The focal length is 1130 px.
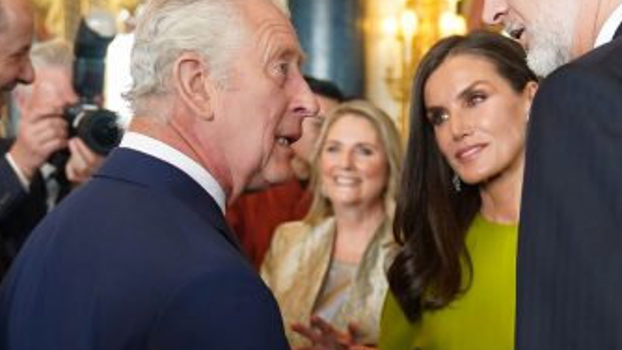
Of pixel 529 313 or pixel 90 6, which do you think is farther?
pixel 90 6

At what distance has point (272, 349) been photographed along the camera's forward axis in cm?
146

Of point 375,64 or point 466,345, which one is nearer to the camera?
point 466,345

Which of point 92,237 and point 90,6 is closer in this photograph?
point 92,237

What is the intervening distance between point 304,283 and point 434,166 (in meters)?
0.91

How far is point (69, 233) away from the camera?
1537 mm

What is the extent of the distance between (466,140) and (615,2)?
1.14 metres

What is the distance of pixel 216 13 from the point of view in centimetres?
167

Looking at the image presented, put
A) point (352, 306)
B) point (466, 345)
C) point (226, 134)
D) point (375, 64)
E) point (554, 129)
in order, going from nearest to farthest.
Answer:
point (554, 129), point (226, 134), point (466, 345), point (352, 306), point (375, 64)

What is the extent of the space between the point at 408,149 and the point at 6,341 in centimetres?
144

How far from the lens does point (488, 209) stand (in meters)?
2.79

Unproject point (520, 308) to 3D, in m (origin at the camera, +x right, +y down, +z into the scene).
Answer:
(0.27, 0.17, 1.46)

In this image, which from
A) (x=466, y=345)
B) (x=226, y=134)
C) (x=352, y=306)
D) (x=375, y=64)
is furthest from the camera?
(x=375, y=64)

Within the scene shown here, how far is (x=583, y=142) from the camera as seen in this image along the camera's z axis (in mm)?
1374

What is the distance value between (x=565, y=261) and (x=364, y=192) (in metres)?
2.31

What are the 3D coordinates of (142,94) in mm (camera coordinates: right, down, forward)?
(-249, -121, 1699)

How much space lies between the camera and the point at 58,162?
11.9 feet

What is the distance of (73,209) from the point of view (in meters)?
1.58

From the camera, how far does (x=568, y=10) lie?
1626 mm

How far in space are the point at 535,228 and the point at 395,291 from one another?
1.36 metres

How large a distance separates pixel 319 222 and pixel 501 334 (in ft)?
4.27

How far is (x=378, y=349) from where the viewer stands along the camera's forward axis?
9.26 feet

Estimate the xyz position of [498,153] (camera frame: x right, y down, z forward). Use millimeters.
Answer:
(450, -51, 2697)
